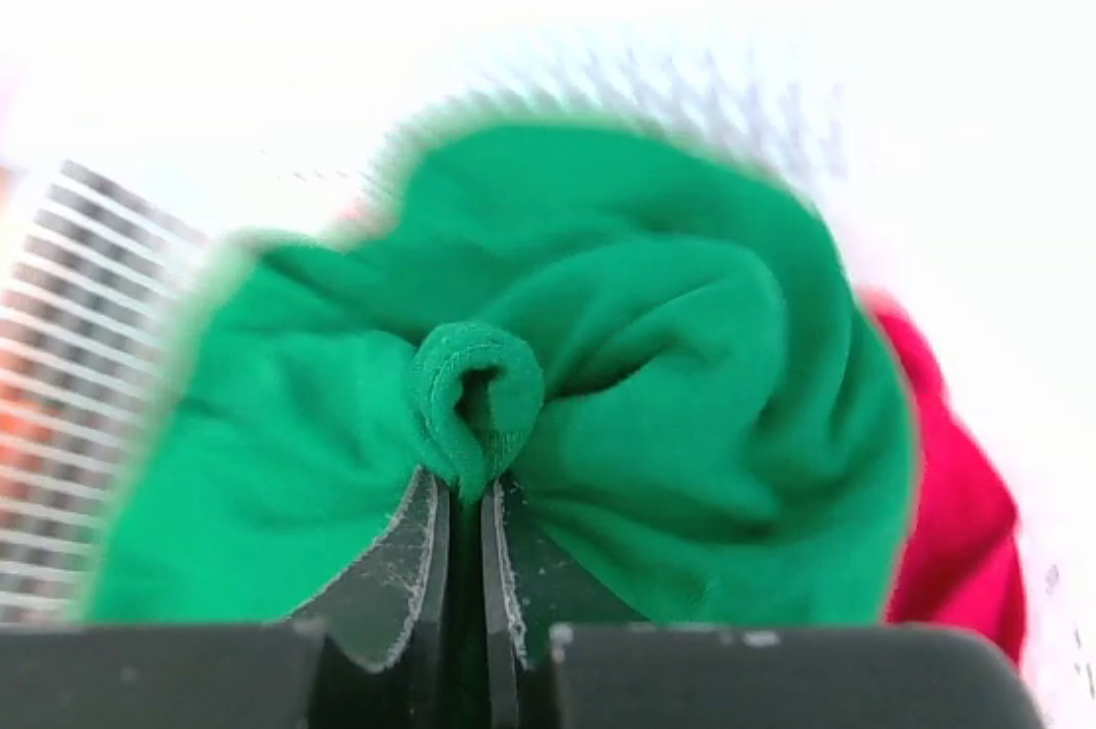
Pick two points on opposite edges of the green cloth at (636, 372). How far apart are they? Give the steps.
Actual size ≈ 21.7 cm
Opposite edges: (193, 370), (895, 374)
Apparent size = √((895 − 193)² + (374 − 370)²) = 702 px
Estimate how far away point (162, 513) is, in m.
0.247
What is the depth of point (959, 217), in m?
0.209
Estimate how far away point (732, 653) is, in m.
0.033
